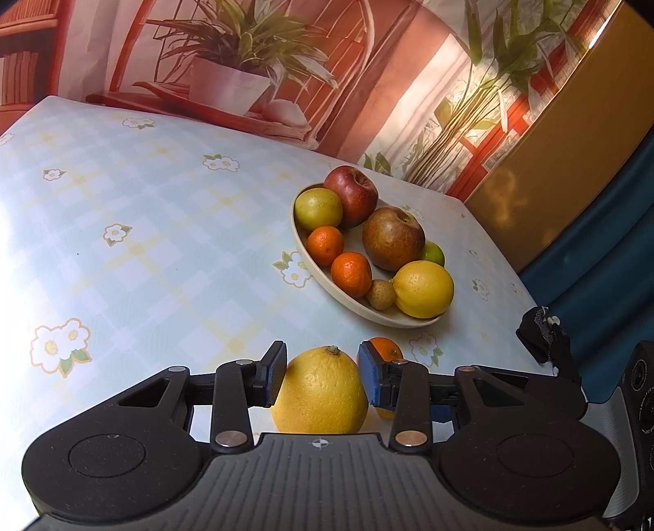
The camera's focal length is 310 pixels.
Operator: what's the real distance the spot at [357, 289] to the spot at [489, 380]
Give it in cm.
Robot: about 17.5 cm
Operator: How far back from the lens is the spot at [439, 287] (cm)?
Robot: about 26.8 cm
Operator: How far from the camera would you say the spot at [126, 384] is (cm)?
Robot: about 14.6 cm
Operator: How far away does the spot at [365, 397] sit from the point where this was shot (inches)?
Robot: about 5.8 in
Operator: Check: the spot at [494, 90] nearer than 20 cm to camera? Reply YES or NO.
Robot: NO
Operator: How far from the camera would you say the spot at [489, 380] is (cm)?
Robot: about 8.4 cm
